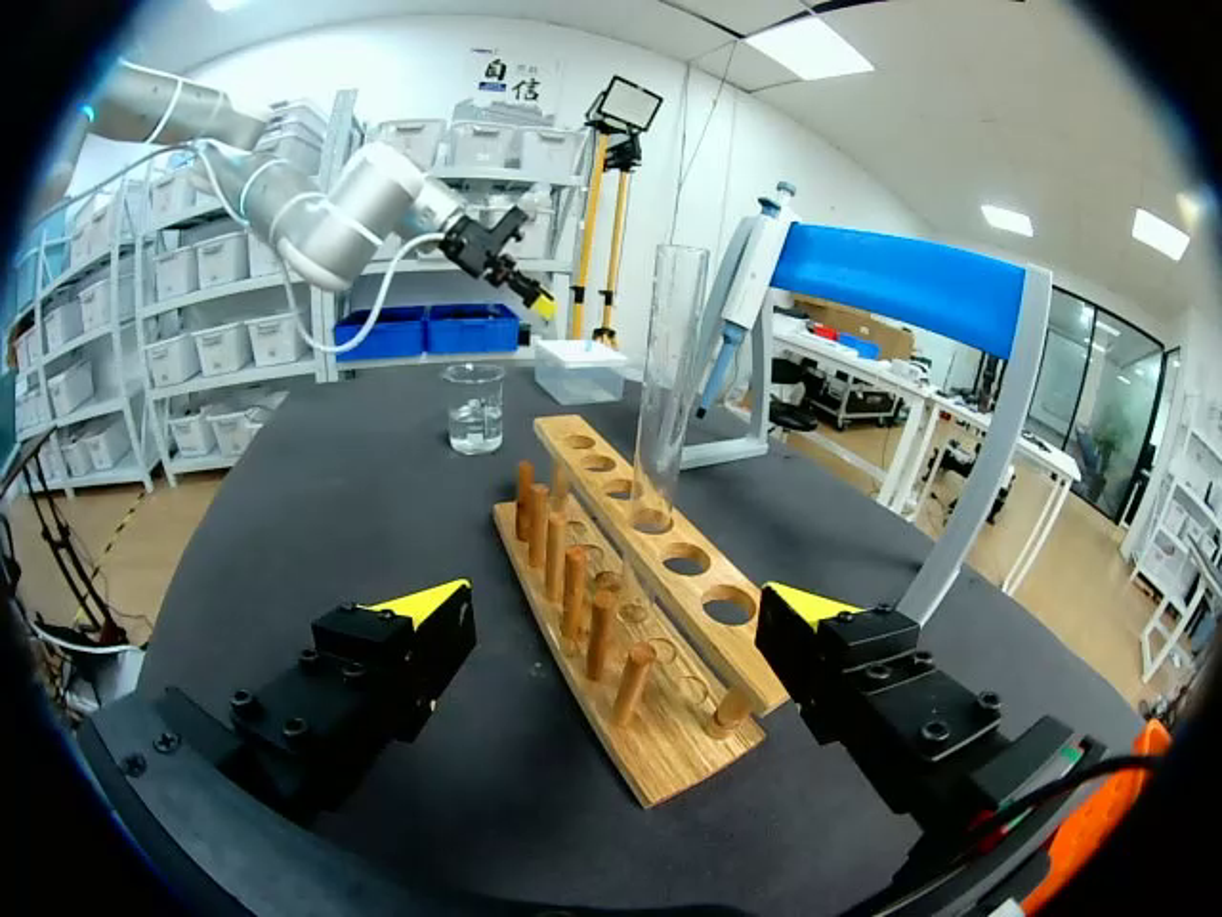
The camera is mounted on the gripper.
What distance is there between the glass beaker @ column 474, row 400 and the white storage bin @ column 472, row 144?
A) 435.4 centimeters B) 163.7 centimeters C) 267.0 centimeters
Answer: B
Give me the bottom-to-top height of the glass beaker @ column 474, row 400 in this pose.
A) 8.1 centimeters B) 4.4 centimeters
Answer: A
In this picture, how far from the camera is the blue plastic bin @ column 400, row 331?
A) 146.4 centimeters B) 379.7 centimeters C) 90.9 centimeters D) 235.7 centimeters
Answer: A
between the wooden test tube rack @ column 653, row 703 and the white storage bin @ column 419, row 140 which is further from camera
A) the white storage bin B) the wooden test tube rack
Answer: A
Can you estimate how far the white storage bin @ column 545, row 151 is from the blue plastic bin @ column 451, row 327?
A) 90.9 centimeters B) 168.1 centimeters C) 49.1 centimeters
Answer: A
